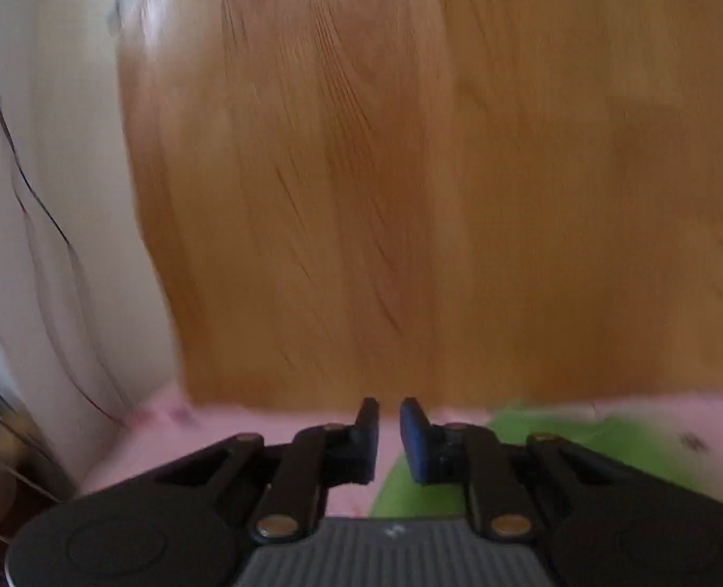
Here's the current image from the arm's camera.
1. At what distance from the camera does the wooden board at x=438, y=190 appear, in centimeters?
Roughly 32.3 cm from the viewpoint.
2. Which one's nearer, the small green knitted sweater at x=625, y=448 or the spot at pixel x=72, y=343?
The small green knitted sweater at x=625, y=448 is closer to the camera.
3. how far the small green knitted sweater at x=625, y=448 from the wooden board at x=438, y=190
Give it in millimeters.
I'd say 300 mm.
